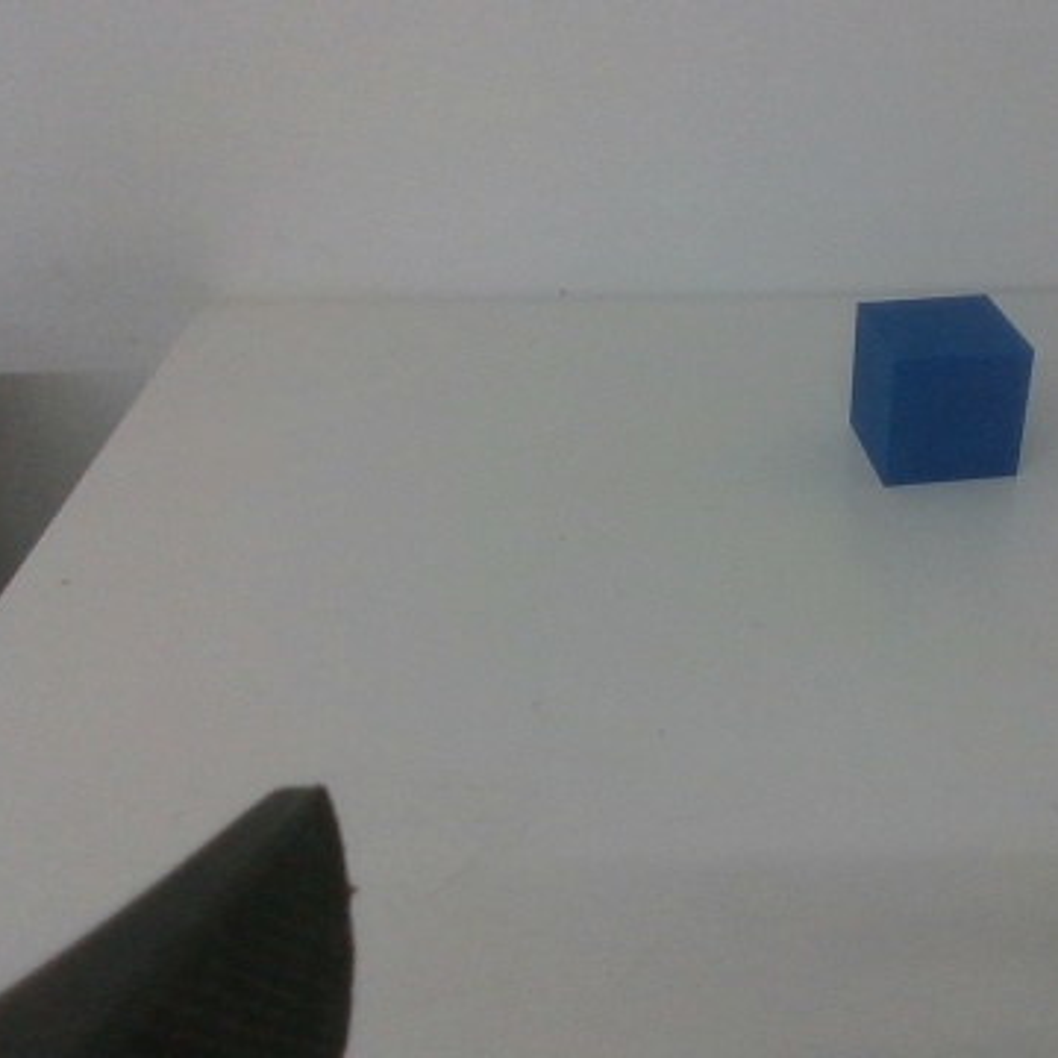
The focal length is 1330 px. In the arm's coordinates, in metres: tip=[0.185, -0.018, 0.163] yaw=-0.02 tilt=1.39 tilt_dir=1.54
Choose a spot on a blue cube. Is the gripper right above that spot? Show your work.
Blue cube: pixel (938, 383)
Going straight down, the gripper lands: below the image
Offset right in the image ≈ 0.076 m
Offset up in the image ≈ 0.334 m
Image right, in the arm's axes = (cos(yaw), sin(yaw)) = (cos(-0.02), sin(-0.02)) = (1.000, -0.020)
Image up, in the arm's axes = (-sin(yaw), cos(yaw)) = (0.020, 1.000)
Move = offset right × image right + offset up × image up = 0.076 × (1.000, -0.020) + 0.334 × (0.020, 1.000) = (0.083, 0.332) m
Target = tip + move = (0.185, -0.018) + (0.083, 0.332) = (0.268, 0.314) m
Distance to move = √(0.083² + 0.332²) = 0.342 m
Lined up (within 0.02 m)? 0.342 ≥ 0.02, so no
